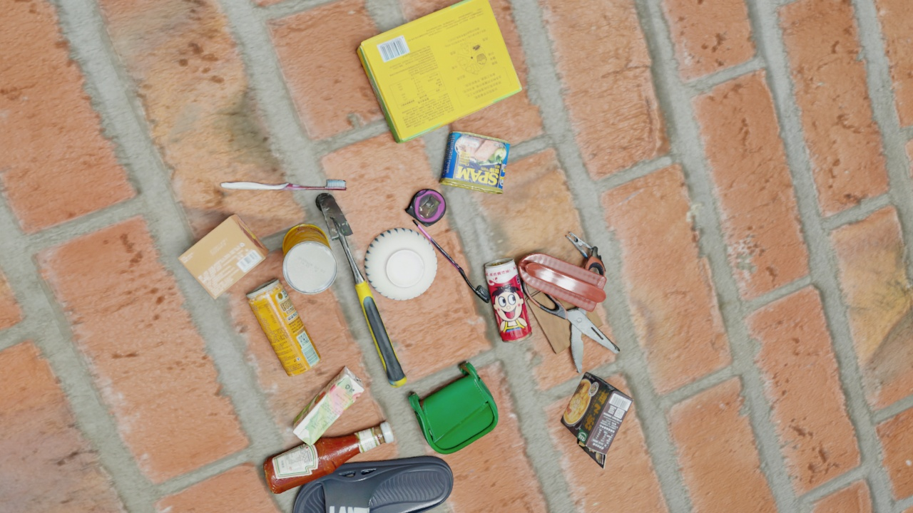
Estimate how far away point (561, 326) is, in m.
1.12
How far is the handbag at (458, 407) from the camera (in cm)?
108.2
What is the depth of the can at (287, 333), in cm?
100.4
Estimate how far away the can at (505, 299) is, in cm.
108.2
